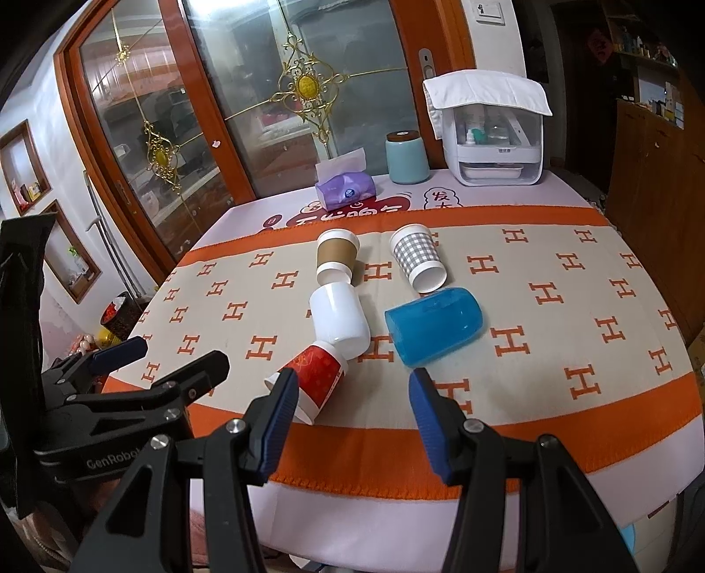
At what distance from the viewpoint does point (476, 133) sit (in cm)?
49.0

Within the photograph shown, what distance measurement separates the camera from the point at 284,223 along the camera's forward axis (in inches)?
26.07

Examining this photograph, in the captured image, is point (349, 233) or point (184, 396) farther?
point (349, 233)

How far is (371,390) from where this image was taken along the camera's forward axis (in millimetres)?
301

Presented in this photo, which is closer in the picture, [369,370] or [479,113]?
[369,370]

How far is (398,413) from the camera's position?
0.896 ft

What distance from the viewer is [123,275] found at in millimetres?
1132

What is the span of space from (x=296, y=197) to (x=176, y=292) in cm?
45.4

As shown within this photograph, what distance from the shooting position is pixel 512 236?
426 millimetres

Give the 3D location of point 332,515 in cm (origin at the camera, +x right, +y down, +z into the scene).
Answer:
(-2.1, 21.2, 20.8)

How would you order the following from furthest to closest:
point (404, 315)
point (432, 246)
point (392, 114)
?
point (392, 114)
point (432, 246)
point (404, 315)

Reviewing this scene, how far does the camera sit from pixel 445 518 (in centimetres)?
18.2

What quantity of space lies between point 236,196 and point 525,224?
913 mm

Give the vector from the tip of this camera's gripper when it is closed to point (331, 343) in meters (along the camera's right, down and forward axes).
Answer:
(-0.026, 0.009, 0.175)

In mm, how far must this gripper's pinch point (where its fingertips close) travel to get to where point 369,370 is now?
197

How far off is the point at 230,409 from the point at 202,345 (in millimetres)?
155

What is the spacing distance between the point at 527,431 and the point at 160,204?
1657mm

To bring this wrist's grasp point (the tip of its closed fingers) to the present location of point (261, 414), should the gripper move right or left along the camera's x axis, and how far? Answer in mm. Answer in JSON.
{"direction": "left", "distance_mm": 34}

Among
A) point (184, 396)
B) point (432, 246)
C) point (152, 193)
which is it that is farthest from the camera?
point (152, 193)

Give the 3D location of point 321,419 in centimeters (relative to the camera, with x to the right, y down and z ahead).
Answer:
(-3.7, 13.3, 28.8)

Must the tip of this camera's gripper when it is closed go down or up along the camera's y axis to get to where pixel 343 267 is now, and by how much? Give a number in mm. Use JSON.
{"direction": "up", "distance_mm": 90}

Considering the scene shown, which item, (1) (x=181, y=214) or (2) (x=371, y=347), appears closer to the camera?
(2) (x=371, y=347)

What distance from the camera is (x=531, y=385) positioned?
24.8cm

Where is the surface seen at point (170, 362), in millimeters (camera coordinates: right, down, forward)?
(-337, 110, 406)

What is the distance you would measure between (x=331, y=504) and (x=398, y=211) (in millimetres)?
553

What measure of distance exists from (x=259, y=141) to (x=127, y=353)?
2.698ft

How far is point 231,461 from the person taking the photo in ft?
0.205
